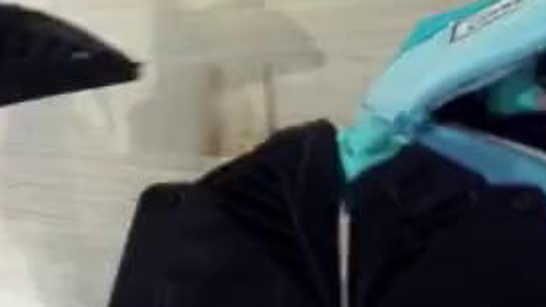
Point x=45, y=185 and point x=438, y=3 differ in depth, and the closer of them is point x=438, y=3.
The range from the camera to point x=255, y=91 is 36cm.
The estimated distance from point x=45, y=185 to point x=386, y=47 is 23cm.
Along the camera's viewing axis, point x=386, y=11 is 32cm out.
